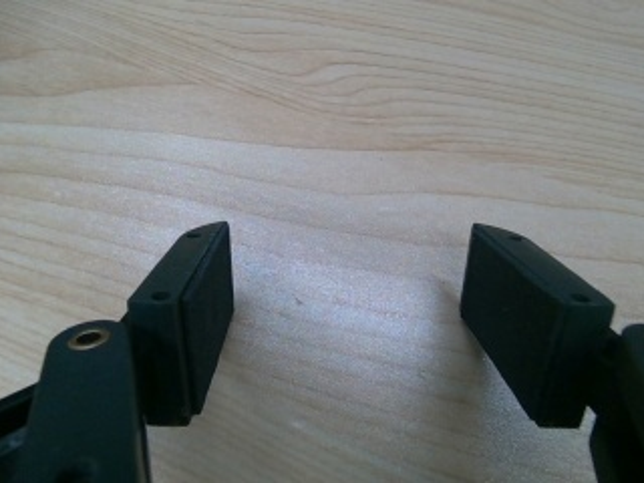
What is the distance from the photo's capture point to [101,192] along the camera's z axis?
12.3cm

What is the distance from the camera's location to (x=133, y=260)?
0.369 feet

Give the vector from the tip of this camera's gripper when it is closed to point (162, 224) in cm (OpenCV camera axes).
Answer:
(-5.0, -1.3, 0.5)

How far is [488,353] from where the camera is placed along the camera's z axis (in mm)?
93

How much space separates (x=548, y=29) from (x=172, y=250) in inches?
6.19

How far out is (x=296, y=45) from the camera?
154 mm

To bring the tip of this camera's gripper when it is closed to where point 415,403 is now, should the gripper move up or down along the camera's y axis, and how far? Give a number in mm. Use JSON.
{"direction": "down", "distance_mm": 27}

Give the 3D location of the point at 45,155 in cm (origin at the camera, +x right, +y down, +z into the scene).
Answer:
(-8.3, -2.6, 12.8)

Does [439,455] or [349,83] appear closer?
[439,455]

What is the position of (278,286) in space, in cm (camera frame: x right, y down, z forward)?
(-1.1, 1.1, 11.0)

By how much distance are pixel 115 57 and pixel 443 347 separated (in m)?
0.14

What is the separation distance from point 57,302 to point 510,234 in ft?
0.35

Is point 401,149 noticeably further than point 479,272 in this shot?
Yes

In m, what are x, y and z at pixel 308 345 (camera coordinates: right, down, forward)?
(-0.003, 0.024, 0.103)

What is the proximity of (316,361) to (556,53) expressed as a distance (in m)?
0.14

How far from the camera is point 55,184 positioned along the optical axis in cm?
12.3

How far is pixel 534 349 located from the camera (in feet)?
0.24

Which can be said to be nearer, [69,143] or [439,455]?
[439,455]

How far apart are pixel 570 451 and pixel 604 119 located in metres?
0.10

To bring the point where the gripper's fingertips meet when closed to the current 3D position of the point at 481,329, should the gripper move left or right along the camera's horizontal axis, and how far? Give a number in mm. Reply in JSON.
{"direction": "right", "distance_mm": 27}

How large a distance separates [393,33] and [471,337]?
4.42 inches

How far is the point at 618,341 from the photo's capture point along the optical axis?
0.07 metres

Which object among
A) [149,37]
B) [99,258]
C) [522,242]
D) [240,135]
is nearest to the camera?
[522,242]

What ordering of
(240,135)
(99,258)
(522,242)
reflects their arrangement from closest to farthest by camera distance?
(522,242)
(99,258)
(240,135)

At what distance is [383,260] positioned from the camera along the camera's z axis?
0.372 ft

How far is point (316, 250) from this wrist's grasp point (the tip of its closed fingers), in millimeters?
10

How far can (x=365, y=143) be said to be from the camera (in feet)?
0.43
